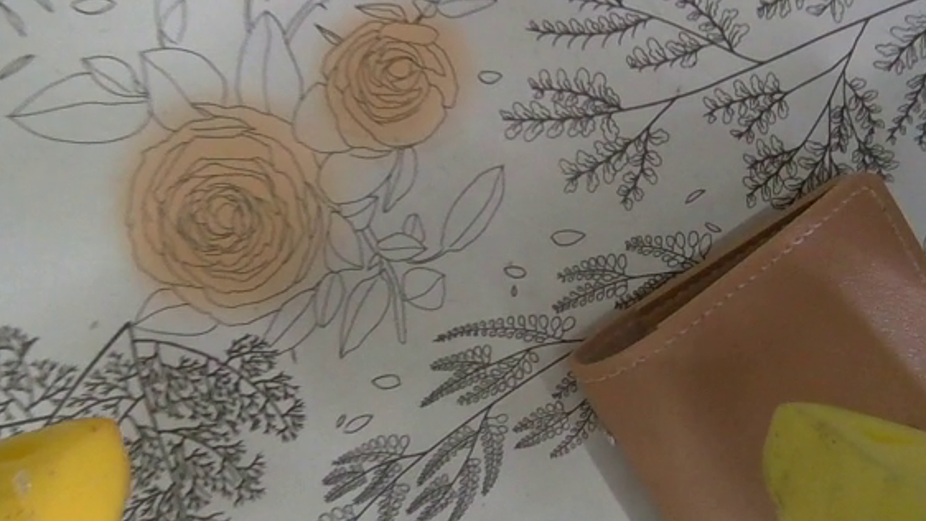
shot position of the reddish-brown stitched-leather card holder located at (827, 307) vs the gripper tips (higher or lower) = higher
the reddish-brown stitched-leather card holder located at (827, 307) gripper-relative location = 76 mm right, 0 mm up, 35 mm forward
